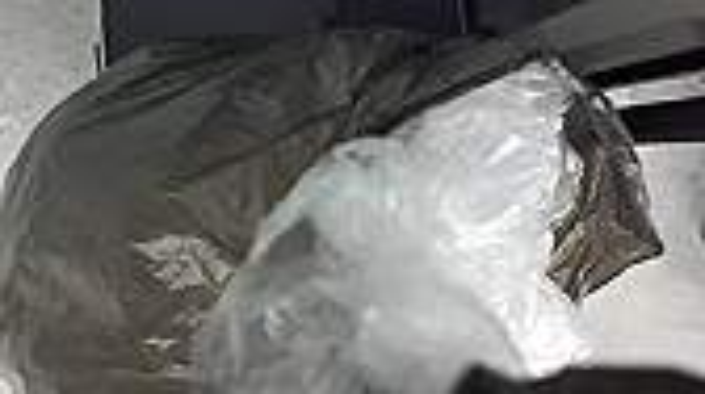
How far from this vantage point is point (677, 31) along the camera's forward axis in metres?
0.162

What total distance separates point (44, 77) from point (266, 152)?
63.2 centimetres

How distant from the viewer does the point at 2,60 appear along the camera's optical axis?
1.855ft

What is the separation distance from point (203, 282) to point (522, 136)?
0.125 meters

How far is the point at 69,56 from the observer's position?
575mm

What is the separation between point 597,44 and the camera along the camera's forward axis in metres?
0.178

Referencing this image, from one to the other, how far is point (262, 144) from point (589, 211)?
0.434 feet

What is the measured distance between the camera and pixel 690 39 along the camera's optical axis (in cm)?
16.1

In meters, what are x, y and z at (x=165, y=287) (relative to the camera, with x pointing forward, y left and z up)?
(0.138, 0.068, -0.033)

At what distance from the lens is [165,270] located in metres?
0.138

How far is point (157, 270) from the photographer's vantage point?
0.138 m

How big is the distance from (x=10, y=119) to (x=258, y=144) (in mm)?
638

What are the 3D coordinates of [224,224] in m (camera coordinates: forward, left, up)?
(0.137, 0.046, -0.010)

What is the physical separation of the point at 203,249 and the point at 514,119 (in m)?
0.120

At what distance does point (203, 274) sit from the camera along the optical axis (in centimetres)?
13.7

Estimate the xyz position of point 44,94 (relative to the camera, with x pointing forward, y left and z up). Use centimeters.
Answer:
(56.4, 45.7, 15.3)

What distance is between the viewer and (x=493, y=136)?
13.3 centimetres
